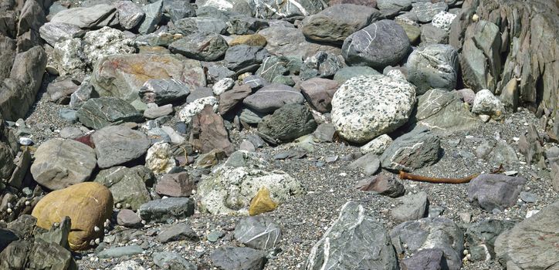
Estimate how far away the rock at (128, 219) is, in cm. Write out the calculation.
Edge pixels: (115, 218), (140, 218)
Actual span: about 28.0 cm
Apparent span = 140 - 115 = 25 px
Focal length: about 750 px
Distance from the camera = focal length * actual span / apparent span = 750 * 28.0 / 25 = 840.0 cm
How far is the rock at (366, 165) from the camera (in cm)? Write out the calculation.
Edge pixels: (349, 164), (380, 164)
Actual span: about 37.5 cm
Apparent span = 380 - 349 = 31 px
Distance from the camera = focal length * actual span / apparent span = 750 * 37.5 / 31 = 907.3 cm
